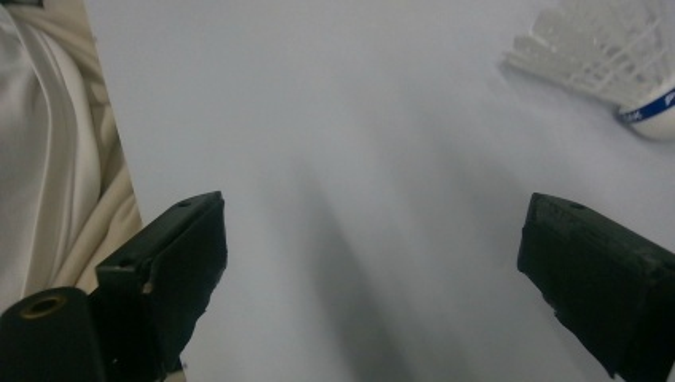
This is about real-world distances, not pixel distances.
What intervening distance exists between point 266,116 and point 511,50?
13.1 cm

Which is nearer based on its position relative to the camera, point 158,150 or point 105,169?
point 158,150

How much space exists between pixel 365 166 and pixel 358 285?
0.184 ft

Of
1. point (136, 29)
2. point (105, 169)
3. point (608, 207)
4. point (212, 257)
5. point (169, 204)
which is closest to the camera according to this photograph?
point (212, 257)

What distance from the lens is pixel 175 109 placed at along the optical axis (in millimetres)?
192

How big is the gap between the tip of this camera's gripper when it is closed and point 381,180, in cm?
5.5

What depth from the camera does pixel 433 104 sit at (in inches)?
6.86

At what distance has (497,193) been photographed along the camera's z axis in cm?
15.6

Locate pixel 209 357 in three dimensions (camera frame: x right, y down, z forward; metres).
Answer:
(-0.055, 0.072, 0.149)

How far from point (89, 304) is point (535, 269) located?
0.09 meters

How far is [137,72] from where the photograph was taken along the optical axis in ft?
0.67

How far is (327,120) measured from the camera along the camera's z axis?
179 millimetres

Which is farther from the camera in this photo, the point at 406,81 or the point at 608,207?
the point at 406,81

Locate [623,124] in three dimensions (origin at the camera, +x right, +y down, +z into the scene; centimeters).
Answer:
(13.3, -3.0, 15.9)

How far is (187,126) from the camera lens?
188 mm

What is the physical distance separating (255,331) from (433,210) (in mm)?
95

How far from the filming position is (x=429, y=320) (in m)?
0.14

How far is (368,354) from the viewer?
0.14 meters

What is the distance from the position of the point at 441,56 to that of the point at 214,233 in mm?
153

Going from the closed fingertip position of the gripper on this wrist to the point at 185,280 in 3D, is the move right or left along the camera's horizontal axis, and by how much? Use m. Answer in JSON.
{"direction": "left", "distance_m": 0.041}

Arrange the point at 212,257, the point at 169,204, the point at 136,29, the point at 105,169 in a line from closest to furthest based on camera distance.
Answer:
the point at 212,257 → the point at 169,204 → the point at 136,29 → the point at 105,169

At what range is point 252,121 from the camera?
18.4 cm

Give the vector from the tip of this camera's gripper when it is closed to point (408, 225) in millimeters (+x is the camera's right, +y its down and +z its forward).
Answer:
(23, 9, 45)

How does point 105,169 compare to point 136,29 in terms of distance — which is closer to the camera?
point 136,29

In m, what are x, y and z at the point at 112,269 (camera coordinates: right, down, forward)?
(-0.039, 0.014, 0.059)

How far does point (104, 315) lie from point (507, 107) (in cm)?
17.7

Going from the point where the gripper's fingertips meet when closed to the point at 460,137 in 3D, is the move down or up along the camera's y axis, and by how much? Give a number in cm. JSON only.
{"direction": "up", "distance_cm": 3.2}
